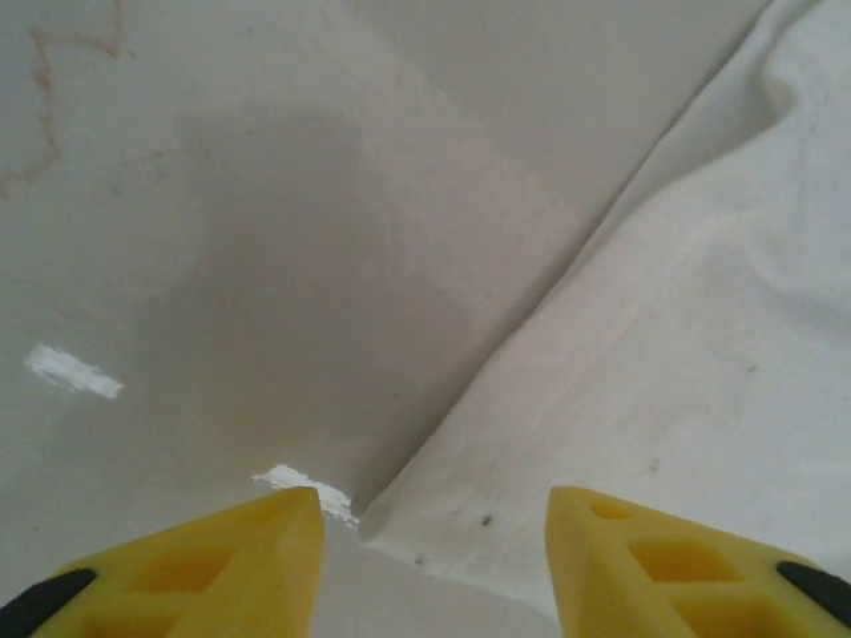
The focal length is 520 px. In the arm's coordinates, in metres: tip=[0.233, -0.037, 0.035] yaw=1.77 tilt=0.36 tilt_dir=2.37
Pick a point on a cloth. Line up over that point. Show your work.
Cloth: pixel (674, 382)
Going straight down, the gripper lands at: (407, 461)
Offset right in the image ≈ 0.066 m
Offset up in the image ≈ 0.010 m
Image right, in the arm's axes = (cos(yaw), sin(yaw)) = (cos(1.77), sin(1.77)) = (-0.198, 0.980)
Image up, in the arm's axes = (-sin(yaw), cos(yaw)) = (-0.980, -0.198)
Move = offset right × image right + offset up × image up = 0.066 × (-0.198, 0.980) + 0.010 × (-0.980, -0.198) = (-0.023, 0.063) m
New position = tip + move = (0.233, -0.037) + (-0.023, 0.063) = (0.210, 0.026) m
Distance to move = √((-0.023)² + 0.063²) = 0.067 m
Already lined up (within 0.02 m)? 0.067 ≥ 0.02, so no
